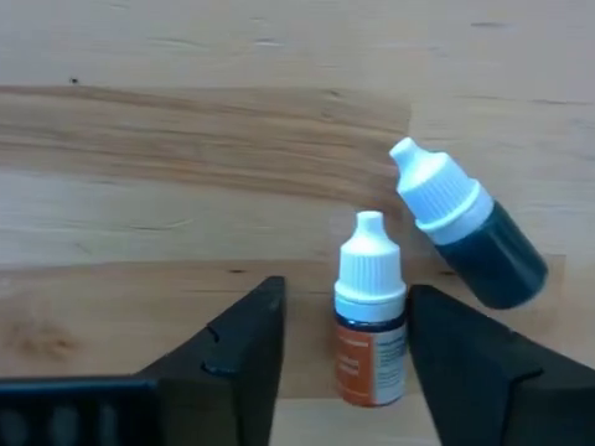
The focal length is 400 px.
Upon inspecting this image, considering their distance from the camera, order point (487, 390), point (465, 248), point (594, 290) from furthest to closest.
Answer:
point (594, 290) > point (465, 248) > point (487, 390)

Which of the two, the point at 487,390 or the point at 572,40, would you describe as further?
the point at 572,40

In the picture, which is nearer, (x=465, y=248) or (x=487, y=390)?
(x=487, y=390)

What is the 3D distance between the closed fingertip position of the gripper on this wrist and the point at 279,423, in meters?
0.052

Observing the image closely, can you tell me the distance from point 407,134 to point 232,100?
0.150 ft

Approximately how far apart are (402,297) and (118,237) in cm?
7.6

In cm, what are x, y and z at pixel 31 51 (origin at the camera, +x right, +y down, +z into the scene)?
(-6.2, -4.0, 9.6)

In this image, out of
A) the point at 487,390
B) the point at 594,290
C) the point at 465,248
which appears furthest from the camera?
the point at 594,290

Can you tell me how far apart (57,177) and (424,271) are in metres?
0.102

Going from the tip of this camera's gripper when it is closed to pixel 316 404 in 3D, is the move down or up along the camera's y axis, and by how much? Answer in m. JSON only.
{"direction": "down", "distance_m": 0.037}

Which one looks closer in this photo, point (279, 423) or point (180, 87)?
point (180, 87)

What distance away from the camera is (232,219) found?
109 mm

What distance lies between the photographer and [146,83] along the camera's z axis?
0.099 metres

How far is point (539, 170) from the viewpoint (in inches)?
4.26

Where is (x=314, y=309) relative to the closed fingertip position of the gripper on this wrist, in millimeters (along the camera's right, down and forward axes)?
(-9, 5, 8)

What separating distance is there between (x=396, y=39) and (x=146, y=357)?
0.365ft

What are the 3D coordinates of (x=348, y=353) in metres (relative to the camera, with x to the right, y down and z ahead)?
(0.013, 0.033, 0.100)

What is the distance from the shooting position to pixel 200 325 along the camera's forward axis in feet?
0.384

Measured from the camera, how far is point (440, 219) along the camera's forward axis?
0.096 meters

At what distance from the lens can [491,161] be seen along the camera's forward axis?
107 mm

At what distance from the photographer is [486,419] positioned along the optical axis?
0.067 meters

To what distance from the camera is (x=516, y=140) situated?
4.16 inches

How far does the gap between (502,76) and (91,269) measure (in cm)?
12.1

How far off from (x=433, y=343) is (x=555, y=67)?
0.078m

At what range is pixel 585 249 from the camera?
0.115 meters

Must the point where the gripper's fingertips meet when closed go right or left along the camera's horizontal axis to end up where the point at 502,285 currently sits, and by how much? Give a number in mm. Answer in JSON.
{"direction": "right", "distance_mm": 36}

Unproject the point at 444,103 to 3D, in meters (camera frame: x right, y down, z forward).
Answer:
(0.038, -0.031, 0.103)
